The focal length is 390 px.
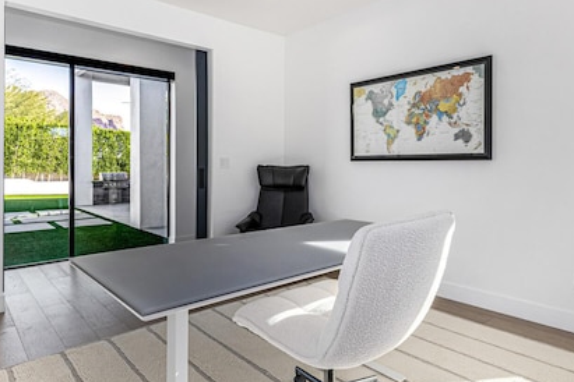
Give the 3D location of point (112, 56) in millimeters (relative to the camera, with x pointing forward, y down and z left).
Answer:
(4491, -1538, 1973)

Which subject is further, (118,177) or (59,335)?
(118,177)

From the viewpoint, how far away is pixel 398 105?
346 cm

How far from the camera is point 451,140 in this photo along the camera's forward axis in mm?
3109

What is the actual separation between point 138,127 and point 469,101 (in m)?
3.81

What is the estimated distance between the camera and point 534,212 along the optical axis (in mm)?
2715

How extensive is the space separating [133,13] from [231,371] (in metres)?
3.16

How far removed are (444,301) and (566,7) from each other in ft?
7.59

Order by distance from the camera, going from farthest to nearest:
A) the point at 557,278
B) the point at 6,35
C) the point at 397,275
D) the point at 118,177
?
1. the point at 118,177
2. the point at 6,35
3. the point at 557,278
4. the point at 397,275

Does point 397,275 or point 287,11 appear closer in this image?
point 397,275

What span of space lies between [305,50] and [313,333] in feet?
12.2

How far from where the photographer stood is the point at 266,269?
155cm

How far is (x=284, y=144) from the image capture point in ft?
15.9

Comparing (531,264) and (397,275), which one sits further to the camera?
(531,264)

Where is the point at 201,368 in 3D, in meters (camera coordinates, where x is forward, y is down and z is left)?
(2.20, 0.96, 0.45)

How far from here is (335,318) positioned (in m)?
1.24

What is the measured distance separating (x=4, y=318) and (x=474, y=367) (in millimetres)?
3159

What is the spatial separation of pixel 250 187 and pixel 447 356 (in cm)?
290

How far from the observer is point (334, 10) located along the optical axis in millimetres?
3897

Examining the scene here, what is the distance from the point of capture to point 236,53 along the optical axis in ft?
14.4

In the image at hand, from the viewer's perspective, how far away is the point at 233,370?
2179mm

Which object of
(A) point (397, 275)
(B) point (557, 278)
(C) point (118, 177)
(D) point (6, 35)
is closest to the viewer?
(A) point (397, 275)

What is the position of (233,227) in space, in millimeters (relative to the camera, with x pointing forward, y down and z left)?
(4520, 412, 591)
